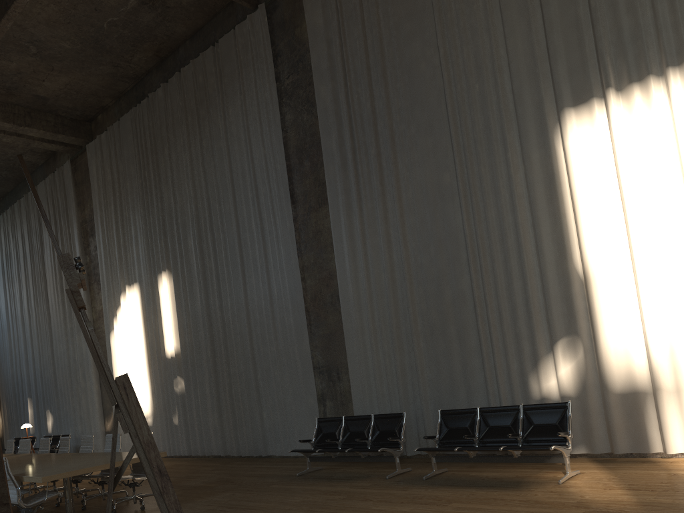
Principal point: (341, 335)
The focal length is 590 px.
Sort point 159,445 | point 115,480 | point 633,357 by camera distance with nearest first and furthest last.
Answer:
point 115,480 < point 633,357 < point 159,445

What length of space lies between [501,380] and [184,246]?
319 inches

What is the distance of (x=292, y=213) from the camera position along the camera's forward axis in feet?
36.4

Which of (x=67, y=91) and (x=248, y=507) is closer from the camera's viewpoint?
(x=248, y=507)

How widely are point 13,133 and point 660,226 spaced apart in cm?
1567

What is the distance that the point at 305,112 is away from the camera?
35.4 feet

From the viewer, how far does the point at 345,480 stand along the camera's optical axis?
825cm

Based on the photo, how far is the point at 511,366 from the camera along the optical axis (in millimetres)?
8064

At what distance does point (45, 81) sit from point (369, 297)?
10332mm

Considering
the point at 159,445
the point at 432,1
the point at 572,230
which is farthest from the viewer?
the point at 159,445

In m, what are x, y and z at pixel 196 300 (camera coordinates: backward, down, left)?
(-13.08, -0.78, 3.25)

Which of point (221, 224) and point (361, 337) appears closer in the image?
point (361, 337)

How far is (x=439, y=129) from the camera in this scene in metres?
8.69

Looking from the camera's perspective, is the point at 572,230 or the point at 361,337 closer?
the point at 572,230

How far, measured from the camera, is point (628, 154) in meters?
7.01

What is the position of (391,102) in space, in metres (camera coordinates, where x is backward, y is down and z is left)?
(-9.31, -3.70, -0.78)

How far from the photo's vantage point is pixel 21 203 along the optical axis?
19.6 meters

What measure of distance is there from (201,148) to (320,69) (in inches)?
143

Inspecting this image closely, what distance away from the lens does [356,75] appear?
975cm

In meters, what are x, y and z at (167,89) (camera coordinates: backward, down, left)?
(-13.52, -5.67, 4.01)

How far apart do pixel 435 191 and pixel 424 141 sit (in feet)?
2.58

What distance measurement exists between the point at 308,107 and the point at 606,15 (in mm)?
5262

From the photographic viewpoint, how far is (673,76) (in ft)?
21.7
